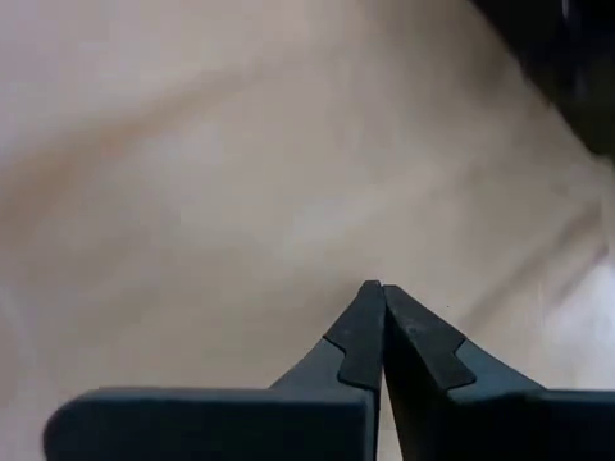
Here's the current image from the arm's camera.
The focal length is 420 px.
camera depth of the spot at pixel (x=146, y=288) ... 8cm
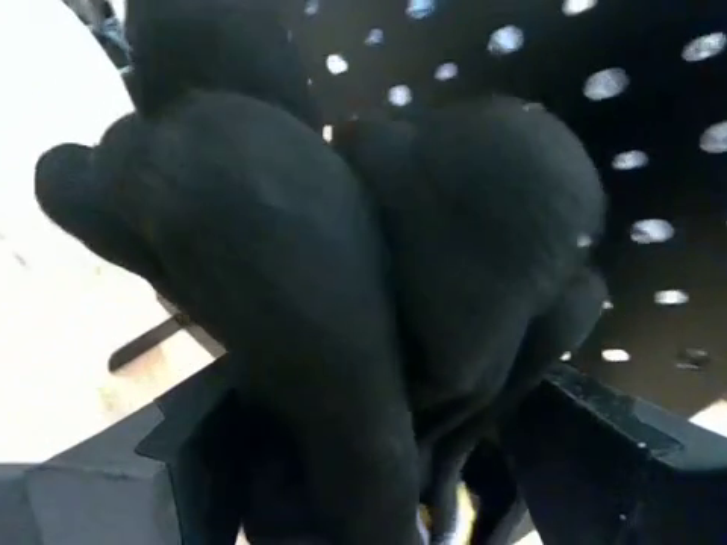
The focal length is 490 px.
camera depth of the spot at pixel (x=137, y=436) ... 6cm
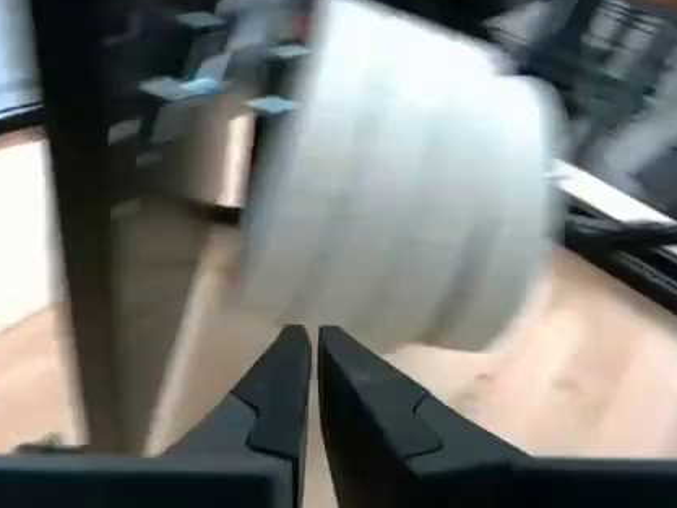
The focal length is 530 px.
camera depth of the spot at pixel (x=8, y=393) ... 32cm
